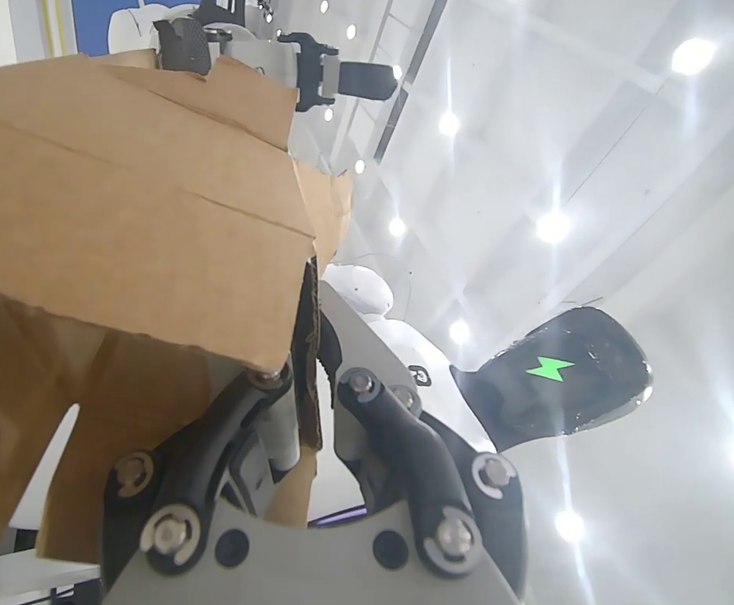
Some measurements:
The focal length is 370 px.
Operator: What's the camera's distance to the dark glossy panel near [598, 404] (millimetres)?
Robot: Depth: 549 millimetres.
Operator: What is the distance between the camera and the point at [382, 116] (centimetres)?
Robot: That's 609.9 centimetres.
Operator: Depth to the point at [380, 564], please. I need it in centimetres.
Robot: I'd estimate 5.7 centimetres.
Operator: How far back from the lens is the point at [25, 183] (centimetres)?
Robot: 6.0 centimetres, roughly.
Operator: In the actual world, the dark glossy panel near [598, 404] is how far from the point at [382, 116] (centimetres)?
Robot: About 642.2 centimetres apart.
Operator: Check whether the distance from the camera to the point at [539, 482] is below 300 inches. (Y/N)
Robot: Y.
